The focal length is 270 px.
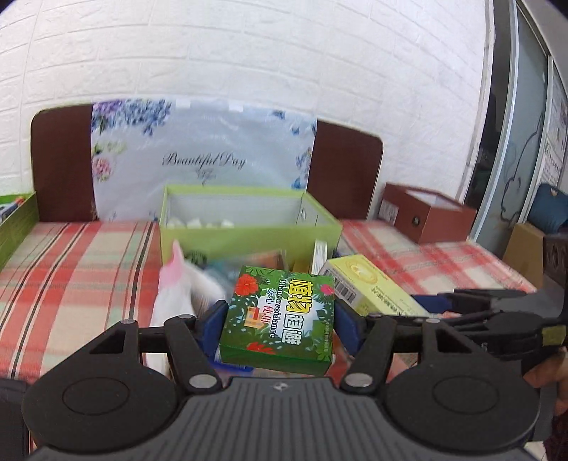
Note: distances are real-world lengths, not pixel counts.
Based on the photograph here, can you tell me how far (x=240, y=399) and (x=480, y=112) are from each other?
116.1 centimetres

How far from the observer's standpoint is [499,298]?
196 millimetres

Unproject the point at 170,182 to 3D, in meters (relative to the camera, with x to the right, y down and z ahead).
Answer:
(-0.227, -0.119, 0.502)

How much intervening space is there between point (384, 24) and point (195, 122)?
560 millimetres

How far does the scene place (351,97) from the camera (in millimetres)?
567

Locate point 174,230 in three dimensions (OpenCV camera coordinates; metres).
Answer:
(-0.137, -0.013, 0.323)

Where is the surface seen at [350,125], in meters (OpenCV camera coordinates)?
(0.176, -0.289, 0.602)

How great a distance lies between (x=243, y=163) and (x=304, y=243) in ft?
0.800

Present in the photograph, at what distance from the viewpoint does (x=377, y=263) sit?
513 mm

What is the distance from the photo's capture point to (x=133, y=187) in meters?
0.477

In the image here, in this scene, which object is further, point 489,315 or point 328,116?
point 328,116

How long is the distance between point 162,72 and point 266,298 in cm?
50.5

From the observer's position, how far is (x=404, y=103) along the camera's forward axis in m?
0.618

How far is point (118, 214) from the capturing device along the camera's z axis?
0.490 meters

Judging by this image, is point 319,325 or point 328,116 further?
point 328,116

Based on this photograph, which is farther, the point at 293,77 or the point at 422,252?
the point at 422,252

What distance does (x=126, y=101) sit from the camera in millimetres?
400

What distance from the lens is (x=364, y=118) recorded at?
60.3 centimetres

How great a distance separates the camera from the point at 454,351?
0.072m

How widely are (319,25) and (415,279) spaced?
0.603m

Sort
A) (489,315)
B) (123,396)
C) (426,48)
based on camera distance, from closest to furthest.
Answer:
(123,396)
(489,315)
(426,48)

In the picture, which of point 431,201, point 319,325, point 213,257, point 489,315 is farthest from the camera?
point 431,201

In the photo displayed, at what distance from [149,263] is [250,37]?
0.484m
